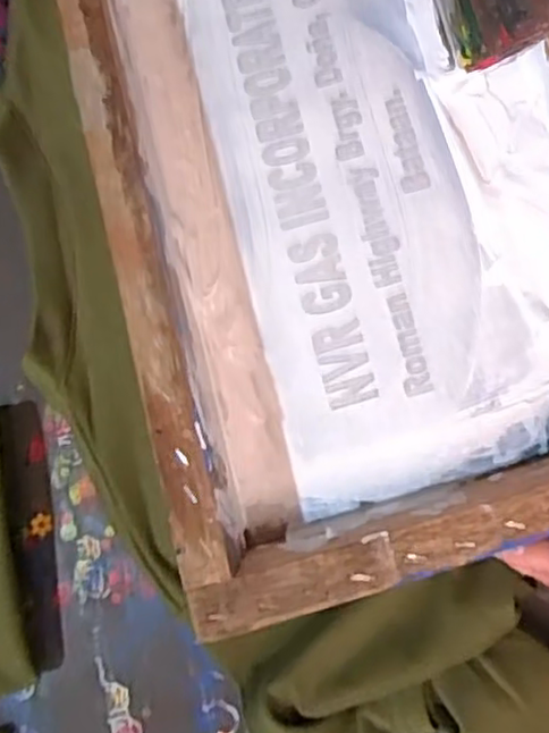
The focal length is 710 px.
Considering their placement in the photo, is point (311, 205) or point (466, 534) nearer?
point (466, 534)

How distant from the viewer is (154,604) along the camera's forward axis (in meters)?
0.45

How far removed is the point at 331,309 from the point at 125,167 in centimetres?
13.5

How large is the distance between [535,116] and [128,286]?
9.69 inches

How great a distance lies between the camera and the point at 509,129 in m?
0.39

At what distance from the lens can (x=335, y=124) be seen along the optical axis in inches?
15.57

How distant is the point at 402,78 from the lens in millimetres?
387

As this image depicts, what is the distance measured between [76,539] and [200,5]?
12.35 inches

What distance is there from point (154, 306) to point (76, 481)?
0.13 metres

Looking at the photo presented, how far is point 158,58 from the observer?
1.319ft

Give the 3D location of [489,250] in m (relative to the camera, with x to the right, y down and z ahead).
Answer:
(0.122, -0.066, 0.389)

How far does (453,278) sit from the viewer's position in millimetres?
392

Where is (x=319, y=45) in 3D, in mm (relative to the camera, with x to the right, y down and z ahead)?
(25, -190, 392)

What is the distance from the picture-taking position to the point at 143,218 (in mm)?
369

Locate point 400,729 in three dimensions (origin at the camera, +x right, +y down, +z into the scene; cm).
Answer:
(6.7, 17.1, 41.0)

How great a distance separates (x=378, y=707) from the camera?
0.41 metres

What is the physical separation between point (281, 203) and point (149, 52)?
12.1cm

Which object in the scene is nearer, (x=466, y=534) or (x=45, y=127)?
(x=466, y=534)

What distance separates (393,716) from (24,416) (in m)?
0.25

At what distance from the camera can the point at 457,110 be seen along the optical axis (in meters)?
0.39
